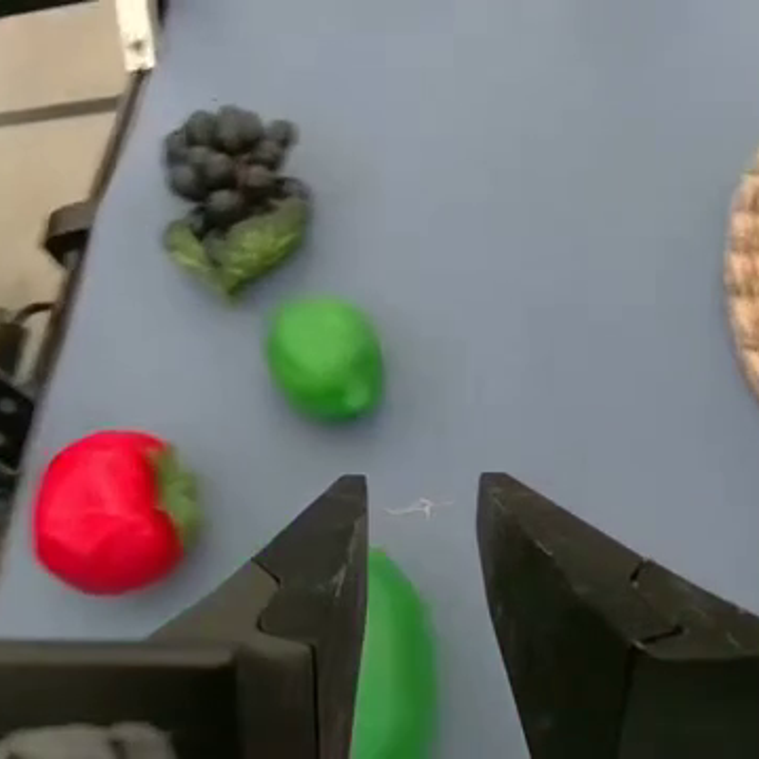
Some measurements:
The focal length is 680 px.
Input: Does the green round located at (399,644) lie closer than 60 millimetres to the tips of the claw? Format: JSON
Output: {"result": false}
